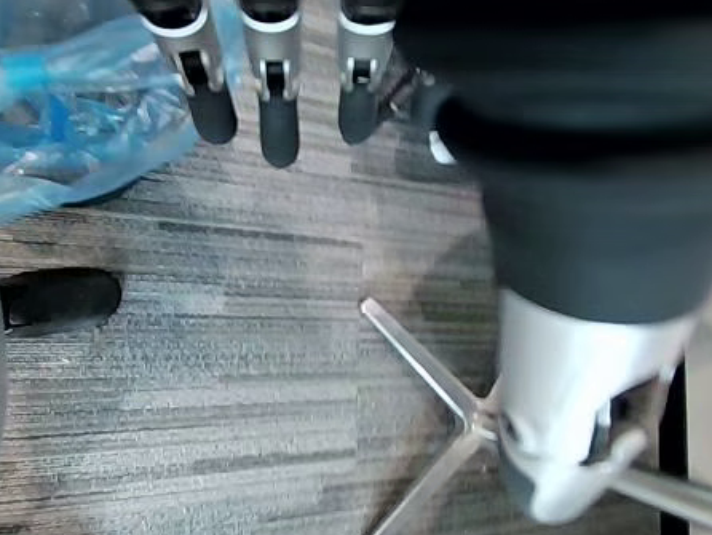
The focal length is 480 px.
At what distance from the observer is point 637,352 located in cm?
6.7

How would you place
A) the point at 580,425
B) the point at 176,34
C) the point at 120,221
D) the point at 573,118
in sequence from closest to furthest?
the point at 573,118, the point at 580,425, the point at 176,34, the point at 120,221

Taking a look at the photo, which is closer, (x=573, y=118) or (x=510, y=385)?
(x=573, y=118)

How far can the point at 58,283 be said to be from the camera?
48.0 centimetres

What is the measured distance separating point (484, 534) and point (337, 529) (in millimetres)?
237

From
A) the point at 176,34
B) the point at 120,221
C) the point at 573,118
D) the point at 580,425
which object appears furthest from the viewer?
the point at 120,221

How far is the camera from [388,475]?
677mm

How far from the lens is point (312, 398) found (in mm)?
629

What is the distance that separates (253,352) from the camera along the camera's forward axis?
1.954 ft

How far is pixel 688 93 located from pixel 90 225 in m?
0.569

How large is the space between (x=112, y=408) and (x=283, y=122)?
0.484 meters

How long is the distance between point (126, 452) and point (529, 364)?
559 millimetres

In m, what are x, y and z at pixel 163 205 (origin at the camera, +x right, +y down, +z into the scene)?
(-0.225, -0.073, 0.552)

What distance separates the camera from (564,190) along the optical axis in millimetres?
58

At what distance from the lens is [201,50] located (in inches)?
4.88

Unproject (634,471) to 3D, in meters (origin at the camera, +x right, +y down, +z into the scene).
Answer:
(0.259, 0.189, 0.476)

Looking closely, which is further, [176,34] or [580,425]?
[176,34]

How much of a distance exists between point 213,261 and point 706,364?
0.843m

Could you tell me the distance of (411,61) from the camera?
0.207 ft

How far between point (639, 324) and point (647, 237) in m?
0.013

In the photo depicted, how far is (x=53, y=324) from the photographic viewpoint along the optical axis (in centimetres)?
47.9

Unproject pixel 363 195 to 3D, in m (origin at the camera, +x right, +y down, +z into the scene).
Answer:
(0.011, -0.103, 0.678)

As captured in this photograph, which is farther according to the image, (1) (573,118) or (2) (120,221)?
(2) (120,221)
